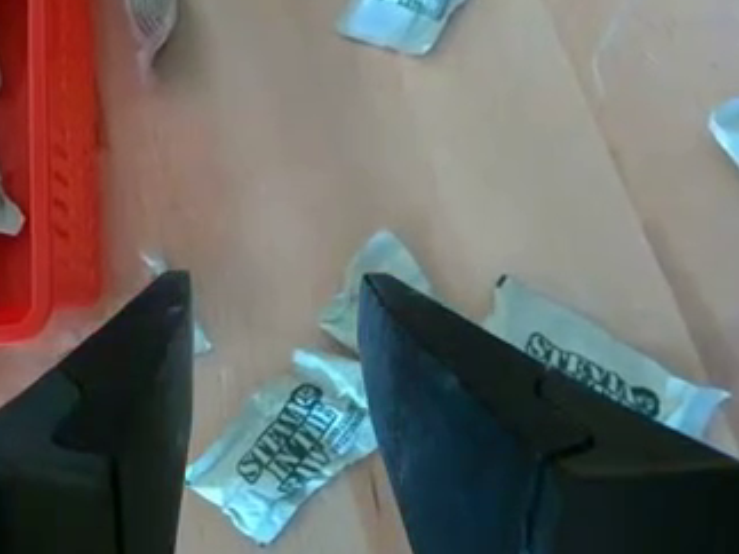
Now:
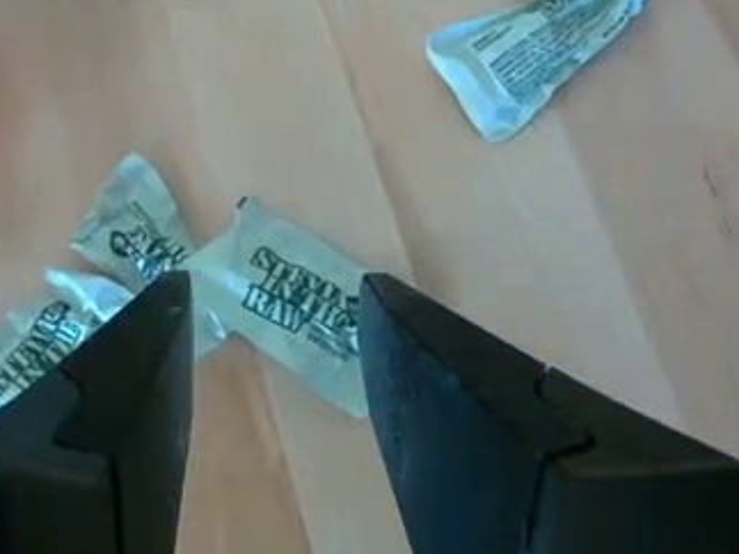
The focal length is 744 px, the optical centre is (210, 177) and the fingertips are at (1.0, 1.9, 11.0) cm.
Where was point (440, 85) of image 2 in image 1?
[724, 161]
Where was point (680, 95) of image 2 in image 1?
out of view
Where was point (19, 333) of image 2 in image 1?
[266, 415]
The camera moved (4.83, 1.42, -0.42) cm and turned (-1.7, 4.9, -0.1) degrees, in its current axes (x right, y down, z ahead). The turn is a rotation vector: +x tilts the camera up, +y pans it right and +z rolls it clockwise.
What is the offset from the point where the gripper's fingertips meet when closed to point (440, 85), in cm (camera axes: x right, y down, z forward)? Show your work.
Same point in image 1: (724, 161)
Lens distortion: small
Without the rotation = (724, 161) rotated by (1.7, -4.9, 0.1) degrees = (636, 141)
Shift in x = 636 - 440 = 196 px
Pixels from centre = 636 - 210 = 426 px
Depth = (focal length * move right - pixels from centre * move ahead) / shift = (744 * 4.83 - 426 * (-0.42)) / 196 = (3593.52 - (-178.92)) / 196 = 3772.44 / 196 = 19.2 cm
Right of the camera = (x - centre x) * depth / focal length = (440 - 210) * 19.2 / 744 = 5.9 cm
Down from the camera = (y - centre y) * depth / focal length = (85 - 177) * 19.2 / 744 = -2.4 cm
Offset = (right, down, depth) - fingertips = (5.9, -2.4, 19.2) - (1.0, 1.9, 11.0) = (4.9, -4.3, 8.2) cm
Between the fingers? no
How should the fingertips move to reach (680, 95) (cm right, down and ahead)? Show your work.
Same point in image 1: out of view, so can't triangulate
Depth: about 18.0 cm
Right of the camera = (x - centre x) * depth / focal length = (680 - 210) * 18.0 / 744 = 11.4 cm
Down from the camera = (y - centre y) * depth / focal length = (95 - 177) * 18.0 / 744 = -2.0 cm
Offset = (right, down, depth) - fingertips = (11.4, -2.0, 18.0) - (1.0, 1.9, 11.0) = (10.4, -3.9, 7.0) cm
Between the fingers? no
